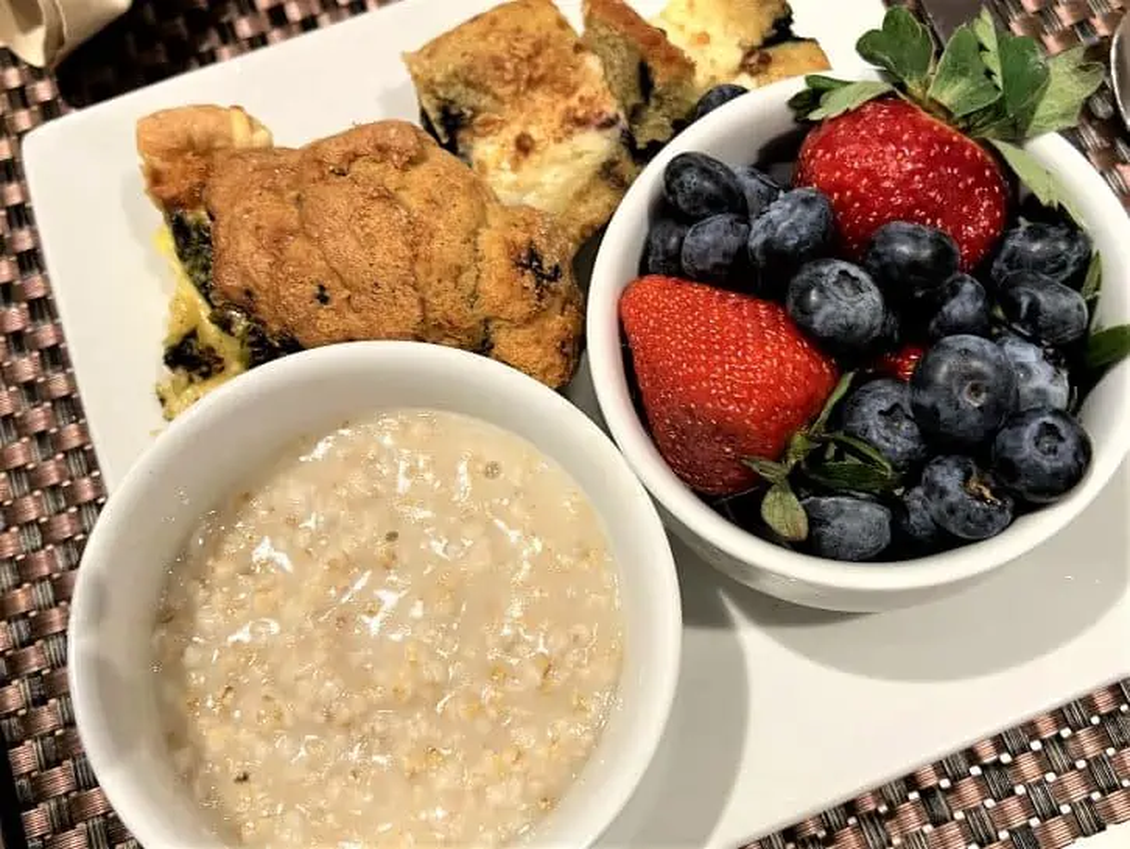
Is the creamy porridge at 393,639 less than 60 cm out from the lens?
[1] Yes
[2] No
1

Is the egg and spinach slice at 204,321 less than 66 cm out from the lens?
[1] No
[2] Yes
2

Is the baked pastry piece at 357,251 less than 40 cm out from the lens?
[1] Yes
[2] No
1

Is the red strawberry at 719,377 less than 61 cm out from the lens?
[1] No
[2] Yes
2

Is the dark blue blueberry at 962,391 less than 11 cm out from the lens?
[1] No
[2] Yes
1

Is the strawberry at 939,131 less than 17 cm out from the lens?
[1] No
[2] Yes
1

